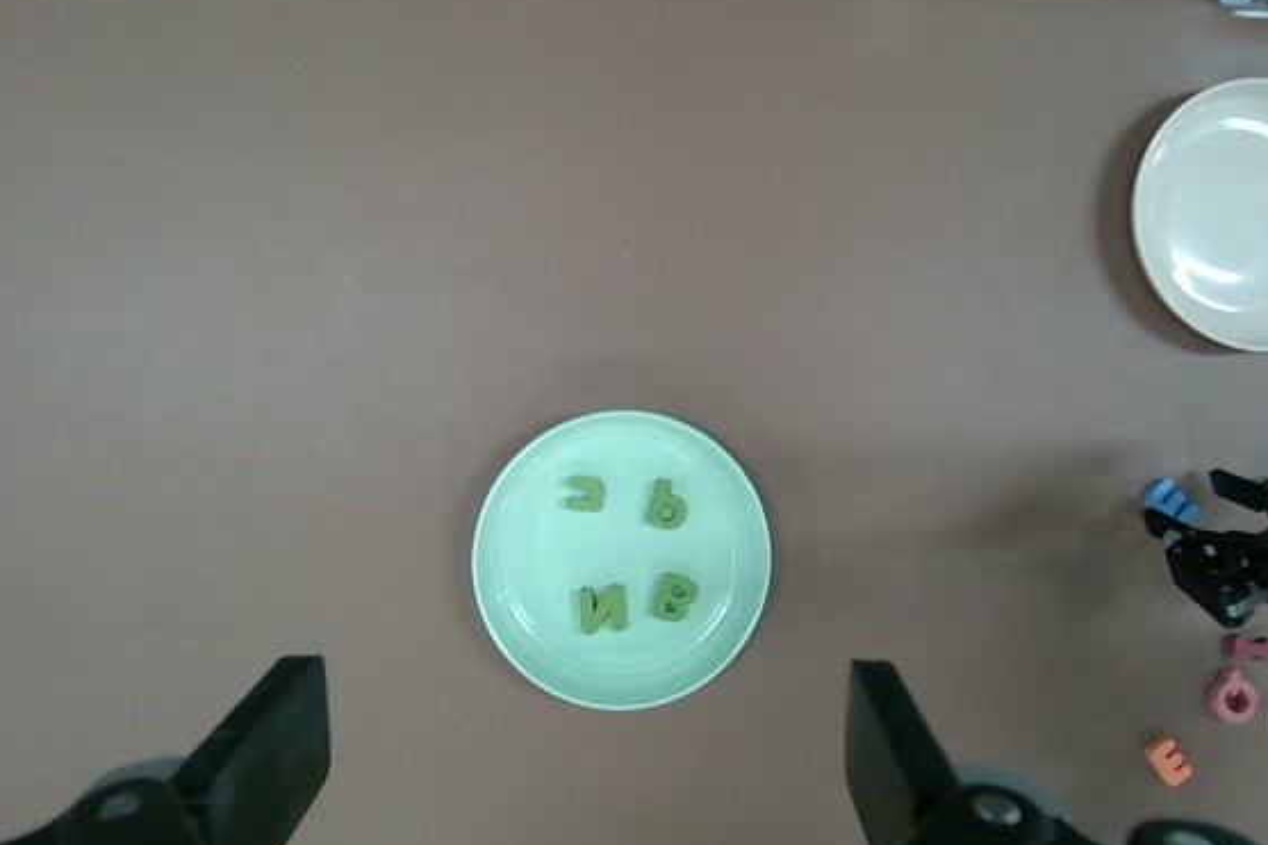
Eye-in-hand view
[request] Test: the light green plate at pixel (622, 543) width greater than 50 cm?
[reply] No
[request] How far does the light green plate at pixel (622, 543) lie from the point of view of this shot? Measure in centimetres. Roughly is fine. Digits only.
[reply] 61
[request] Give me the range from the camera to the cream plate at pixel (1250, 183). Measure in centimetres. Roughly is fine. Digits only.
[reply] 66
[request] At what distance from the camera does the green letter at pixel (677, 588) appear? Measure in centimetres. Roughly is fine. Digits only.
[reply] 61
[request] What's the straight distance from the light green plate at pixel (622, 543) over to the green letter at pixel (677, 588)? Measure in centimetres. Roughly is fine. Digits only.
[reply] 5
